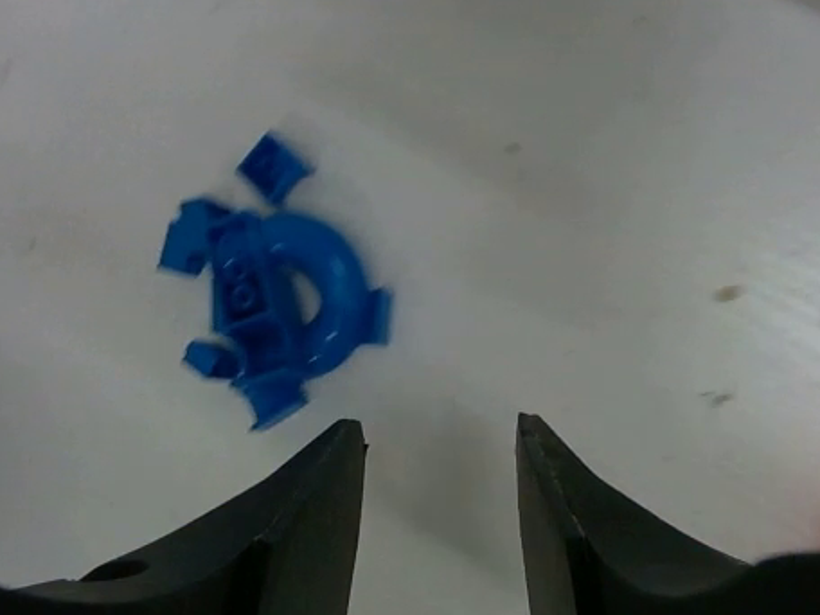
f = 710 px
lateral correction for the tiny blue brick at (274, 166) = left
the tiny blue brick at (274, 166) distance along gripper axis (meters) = 0.092
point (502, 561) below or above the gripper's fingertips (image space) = below
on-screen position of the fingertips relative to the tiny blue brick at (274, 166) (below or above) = below
